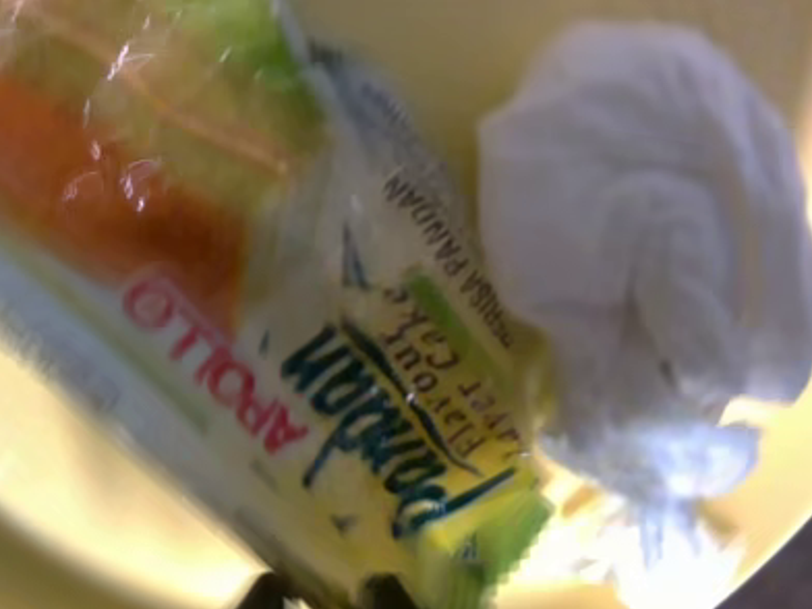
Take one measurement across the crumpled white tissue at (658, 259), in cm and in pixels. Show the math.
Actual size ~ 4.3 cm
Opposite edges: (511, 307), (804, 212)
Size in pixels = sqrt((804 - 511)**2 + (307 - 212)**2) = 308 px
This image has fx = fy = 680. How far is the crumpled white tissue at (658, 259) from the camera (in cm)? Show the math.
Depth = focal length * actual size / size in pixels = 680 * 4.3 / 308 = 9.5 cm
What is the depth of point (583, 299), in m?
0.096
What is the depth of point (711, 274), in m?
0.093
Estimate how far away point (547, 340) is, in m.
0.098
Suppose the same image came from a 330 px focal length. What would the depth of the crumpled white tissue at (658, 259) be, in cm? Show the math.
Depth = focal length * actual size / size in pixels = 330 * 4.3 / 308 = 4.6 cm
